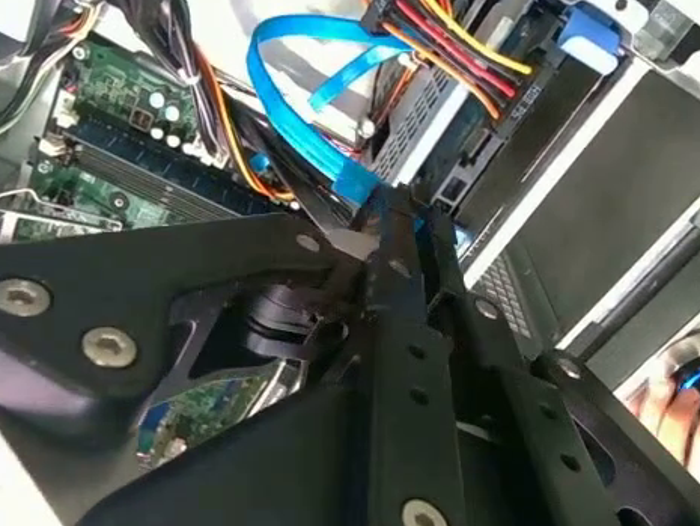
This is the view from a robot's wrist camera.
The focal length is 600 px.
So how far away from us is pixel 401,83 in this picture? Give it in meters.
0.257 m
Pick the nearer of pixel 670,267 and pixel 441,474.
Pixel 441,474
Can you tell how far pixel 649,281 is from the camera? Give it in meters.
0.193 m
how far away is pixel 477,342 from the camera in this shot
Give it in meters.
0.113 m
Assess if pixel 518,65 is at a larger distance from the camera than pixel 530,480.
Yes
